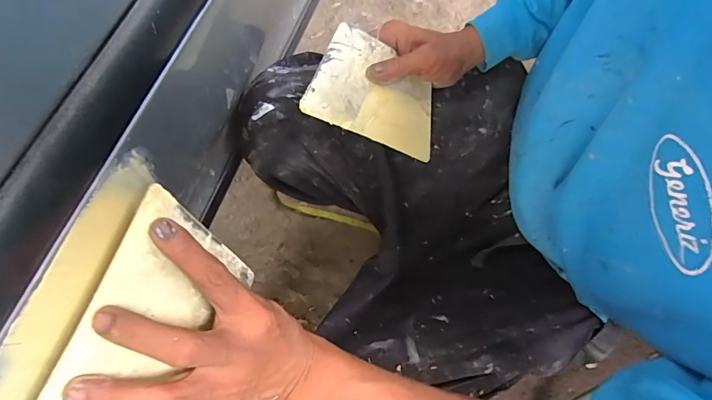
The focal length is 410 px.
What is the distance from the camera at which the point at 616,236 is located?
0.34 m

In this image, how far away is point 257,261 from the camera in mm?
739

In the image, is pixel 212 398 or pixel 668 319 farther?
pixel 668 319

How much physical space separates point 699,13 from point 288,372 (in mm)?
348

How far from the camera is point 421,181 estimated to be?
480 mm

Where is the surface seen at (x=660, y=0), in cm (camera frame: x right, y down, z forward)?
(20.2, -13.2, 27.1)

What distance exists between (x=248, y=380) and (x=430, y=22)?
34.46 inches

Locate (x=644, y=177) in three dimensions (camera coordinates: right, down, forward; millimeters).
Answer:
(211, -16, 300)

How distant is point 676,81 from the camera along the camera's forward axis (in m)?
0.27

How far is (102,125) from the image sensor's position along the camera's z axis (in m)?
0.19

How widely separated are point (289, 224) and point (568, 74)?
53.9 cm

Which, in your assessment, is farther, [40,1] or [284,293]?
[284,293]

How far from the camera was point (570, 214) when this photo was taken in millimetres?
406

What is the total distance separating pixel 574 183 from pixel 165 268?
14.08 inches

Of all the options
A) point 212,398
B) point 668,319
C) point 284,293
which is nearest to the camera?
point 212,398

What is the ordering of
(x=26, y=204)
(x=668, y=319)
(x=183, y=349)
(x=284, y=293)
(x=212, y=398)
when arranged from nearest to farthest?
(x=26, y=204) → (x=183, y=349) → (x=212, y=398) → (x=668, y=319) → (x=284, y=293)

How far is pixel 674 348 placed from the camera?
0.29m

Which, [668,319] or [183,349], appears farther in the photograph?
[668,319]

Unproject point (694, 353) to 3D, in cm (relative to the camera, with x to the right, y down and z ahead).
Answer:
(21.6, 9.8, 26.3)

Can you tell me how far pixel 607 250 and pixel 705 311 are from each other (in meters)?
0.11

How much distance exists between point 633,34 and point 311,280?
58.1cm

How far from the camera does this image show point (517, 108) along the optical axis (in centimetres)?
47.8

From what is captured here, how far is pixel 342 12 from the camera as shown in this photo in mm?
900
